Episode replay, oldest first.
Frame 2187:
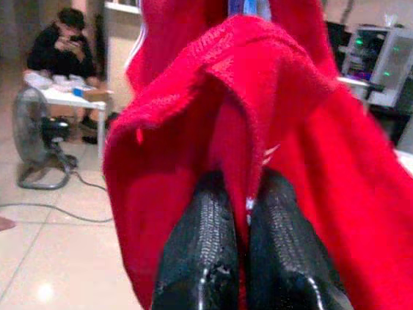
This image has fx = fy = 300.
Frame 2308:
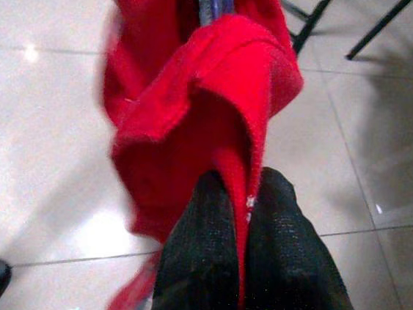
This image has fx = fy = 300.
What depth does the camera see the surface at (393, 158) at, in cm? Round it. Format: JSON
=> {"estimate_cm": 93}
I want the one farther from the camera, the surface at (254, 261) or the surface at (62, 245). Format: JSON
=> {"estimate": "surface at (62, 245)"}
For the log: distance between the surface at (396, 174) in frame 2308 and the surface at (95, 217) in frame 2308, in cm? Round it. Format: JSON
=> {"estimate_cm": 88}
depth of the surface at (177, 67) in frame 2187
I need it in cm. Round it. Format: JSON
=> {"estimate_cm": 8}
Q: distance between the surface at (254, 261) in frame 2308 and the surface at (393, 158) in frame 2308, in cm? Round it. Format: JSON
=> {"estimate_cm": 104}
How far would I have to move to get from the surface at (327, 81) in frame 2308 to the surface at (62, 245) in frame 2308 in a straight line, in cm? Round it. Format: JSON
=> {"estimate_cm": 91}
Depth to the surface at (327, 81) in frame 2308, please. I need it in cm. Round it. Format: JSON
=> {"estimate_cm": 98}
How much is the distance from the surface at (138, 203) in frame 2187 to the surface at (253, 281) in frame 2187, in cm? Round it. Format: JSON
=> {"estimate_cm": 6}
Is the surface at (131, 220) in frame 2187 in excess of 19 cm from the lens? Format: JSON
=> {"estimate": false}
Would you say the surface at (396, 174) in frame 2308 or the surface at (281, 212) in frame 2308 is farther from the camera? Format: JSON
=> {"estimate": "surface at (396, 174) in frame 2308"}
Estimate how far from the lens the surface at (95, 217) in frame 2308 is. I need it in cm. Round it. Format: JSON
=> {"estimate_cm": 67}
